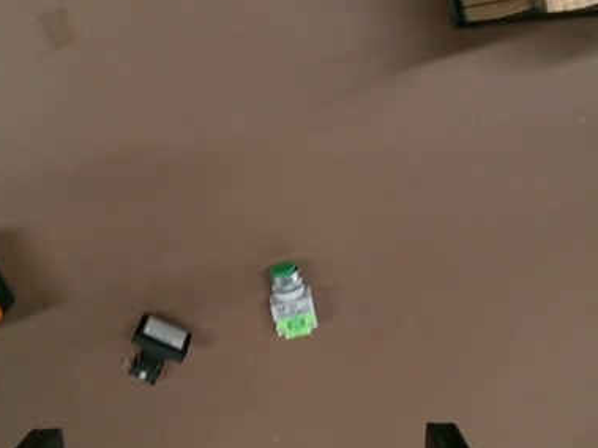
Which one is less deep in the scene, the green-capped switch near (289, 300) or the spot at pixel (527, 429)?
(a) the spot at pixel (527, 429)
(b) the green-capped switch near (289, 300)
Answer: (b) the green-capped switch near (289, 300)
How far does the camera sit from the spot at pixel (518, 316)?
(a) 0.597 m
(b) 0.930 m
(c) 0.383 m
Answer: (a) 0.597 m
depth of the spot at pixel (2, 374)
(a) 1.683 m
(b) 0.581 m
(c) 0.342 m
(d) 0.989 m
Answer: (b) 0.581 m
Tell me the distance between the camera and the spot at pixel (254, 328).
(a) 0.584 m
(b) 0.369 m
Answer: (a) 0.584 m
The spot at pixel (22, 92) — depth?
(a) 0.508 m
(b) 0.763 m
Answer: (a) 0.508 m
